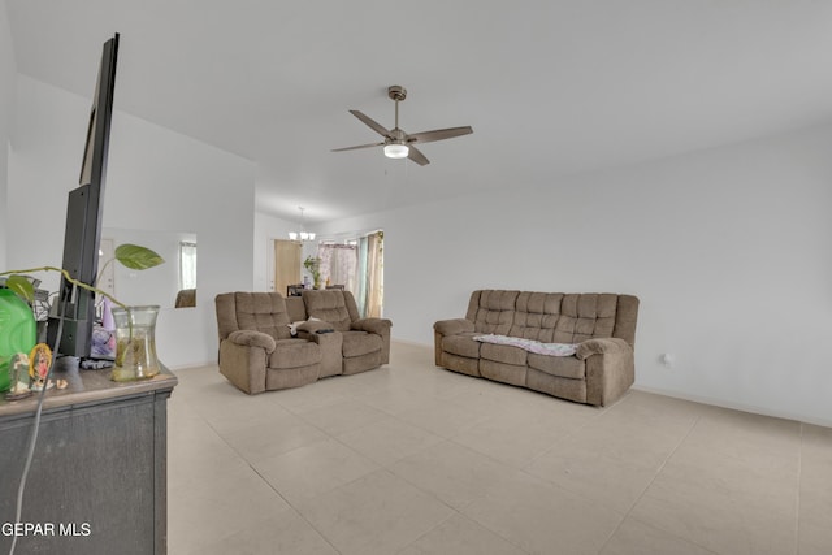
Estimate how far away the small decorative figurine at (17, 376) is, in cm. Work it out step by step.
Edge pixels: (21, 353), (17, 399)
Physical size ≈ 9.1 cm
Size in pixels = √((21 - 17)² + (399 - 353)²) = 46 px
Focal length ≈ 360 px
Distance = focal length × physical size / size in pixels = 360 × 9.1 / 46 = 71.2 cm
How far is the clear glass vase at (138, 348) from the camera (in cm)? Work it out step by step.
Edge pixels: (135, 306), (135, 380)
Physical size ≈ 18.1 cm
Size in pixels = 380 - 306 = 74 px
Distance = focal length × physical size / size in pixels = 360 × 18.1 / 74 = 88.1 cm
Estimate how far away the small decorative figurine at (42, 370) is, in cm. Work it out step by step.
Edge pixels: (40, 343), (40, 390)
Physical size ≈ 9.8 cm
Size in pixels = 390 - 343 = 47 px
Distance = focal length × physical size / size in pixels = 360 × 9.8 / 47 = 75.1 cm
